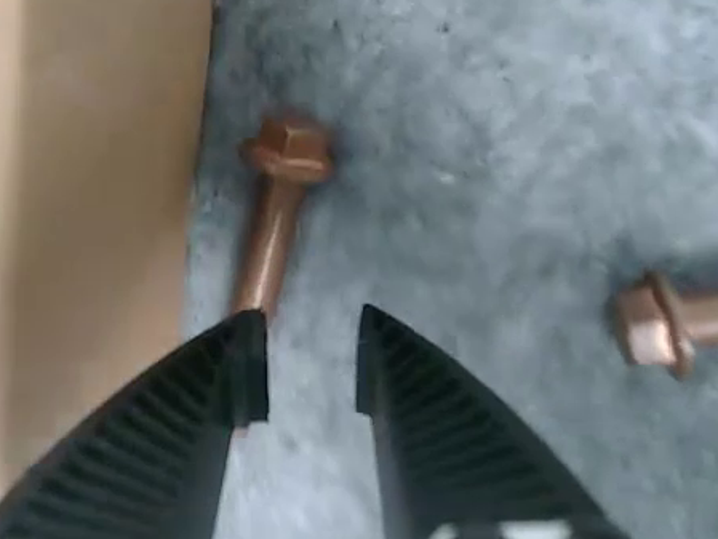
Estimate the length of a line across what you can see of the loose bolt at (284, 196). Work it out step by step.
True size: about 4.1 cm
Endpoints: (277, 298), (291, 113)
Apparent size = sqrt((291 - 277)^2 + (298 - 113)^2) = 186 px
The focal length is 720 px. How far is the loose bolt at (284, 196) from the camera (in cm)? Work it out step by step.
Distance = focal length * true size / apparent size = 720 * 4.1 / 186 = 15.9 cm
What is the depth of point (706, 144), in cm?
13.6
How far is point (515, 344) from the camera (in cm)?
15.1
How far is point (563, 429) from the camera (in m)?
0.15
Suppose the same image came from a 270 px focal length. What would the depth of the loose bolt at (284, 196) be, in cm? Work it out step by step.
Distance = focal length * true size / apparent size = 270 * 4.1 / 186 = 6.0 cm
